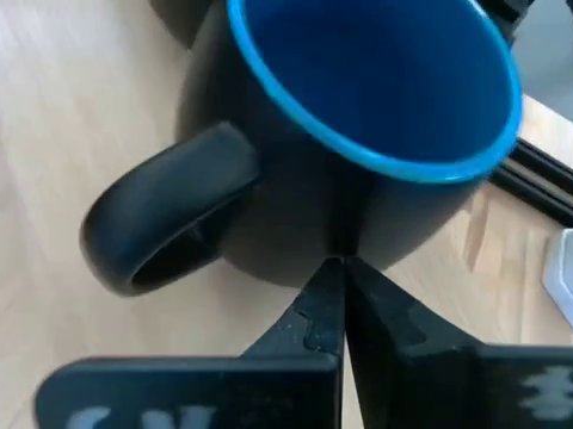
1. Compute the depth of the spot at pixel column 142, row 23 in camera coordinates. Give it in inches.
The depth is 8.2 in.
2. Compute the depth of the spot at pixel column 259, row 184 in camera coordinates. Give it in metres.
Approximately 0.093 m.
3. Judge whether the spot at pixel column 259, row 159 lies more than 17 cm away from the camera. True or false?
false
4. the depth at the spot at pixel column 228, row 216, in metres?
About 0.107 m.
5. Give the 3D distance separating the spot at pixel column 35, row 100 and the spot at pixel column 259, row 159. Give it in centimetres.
Just about 14.3 cm.
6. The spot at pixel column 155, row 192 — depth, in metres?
Roughly 0.084 m from the viewpoint.
